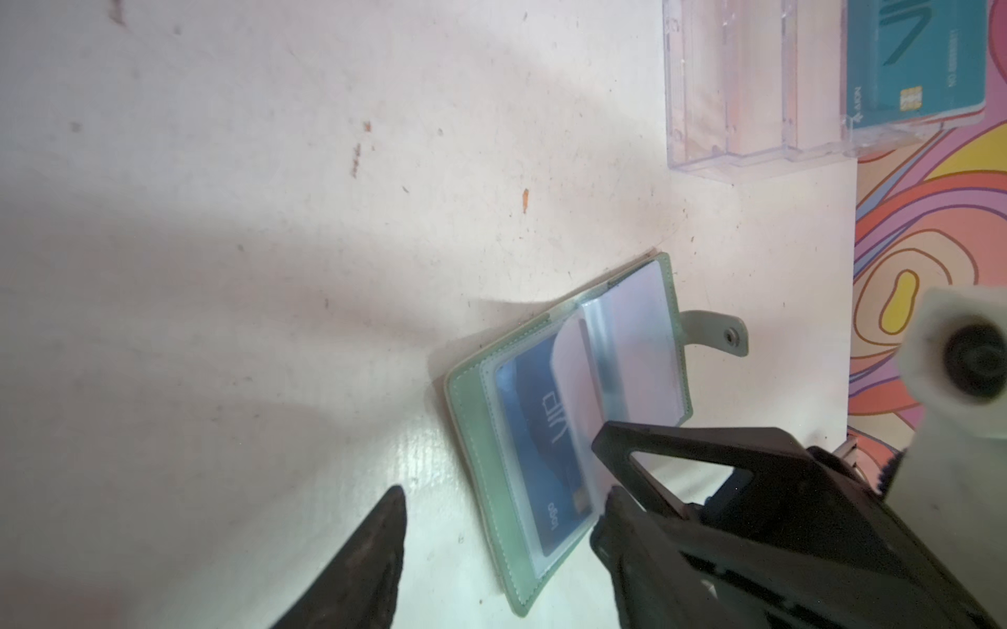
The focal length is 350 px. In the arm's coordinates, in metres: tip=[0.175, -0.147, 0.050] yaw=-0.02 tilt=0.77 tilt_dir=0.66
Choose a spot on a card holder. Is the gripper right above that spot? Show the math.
Card holder: at (468, 431)
Spot straight below the gripper: (431, 457)
Error right in the picture ≈ 0.011 m
Error up in the picture ≈ 0.009 m
Picture right, in the arm's axes = (cos(yaw), sin(yaw)) = (cos(-0.02), sin(-0.02)) = (1.000, -0.020)
Picture up, in the arm's axes = (-sin(yaw), cos(yaw)) = (0.020, 1.000)
Move = error right × picture right + error up × picture up = 0.011 × (1.000, -0.020) + 0.009 × (0.020, 1.000) = (0.011, 0.009) m
New position = tip + move = (0.175, -0.147) + (0.011, 0.009) = (0.186, -0.138) m
Distance to move = √(0.011² + 0.009²) = 0.014 m
Lined up (within 0.02 m)? 0.014 < 0.02, so yes
